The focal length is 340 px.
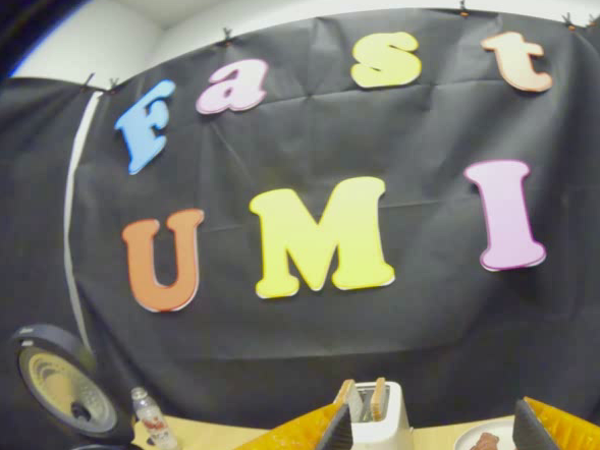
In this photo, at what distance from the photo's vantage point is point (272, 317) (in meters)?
0.85

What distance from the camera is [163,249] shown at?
96.0cm

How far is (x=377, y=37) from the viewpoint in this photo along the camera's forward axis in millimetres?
926

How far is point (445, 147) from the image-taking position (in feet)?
2.60

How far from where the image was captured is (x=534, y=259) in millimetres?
648

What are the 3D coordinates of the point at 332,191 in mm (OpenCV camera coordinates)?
(83, -98, 871)

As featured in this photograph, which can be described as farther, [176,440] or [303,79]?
[303,79]

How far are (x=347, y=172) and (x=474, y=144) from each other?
35.0cm

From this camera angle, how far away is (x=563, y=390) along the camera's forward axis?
54.4 cm

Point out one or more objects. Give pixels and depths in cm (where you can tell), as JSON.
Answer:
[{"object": "small bottle", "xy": [155, 420]}, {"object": "cooker", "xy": [75, 415]}, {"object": "white toaster", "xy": [378, 436], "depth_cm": 37.6}]

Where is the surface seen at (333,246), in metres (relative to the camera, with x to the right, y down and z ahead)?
(0.086, 0.064, 0.841)

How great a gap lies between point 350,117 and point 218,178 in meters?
0.42

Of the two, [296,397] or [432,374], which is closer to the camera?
[432,374]

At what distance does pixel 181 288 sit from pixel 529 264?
95.4cm

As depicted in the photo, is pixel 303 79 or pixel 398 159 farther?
pixel 303 79

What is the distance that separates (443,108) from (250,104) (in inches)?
22.92

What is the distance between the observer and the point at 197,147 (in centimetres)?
100.2

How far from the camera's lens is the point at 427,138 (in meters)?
0.82
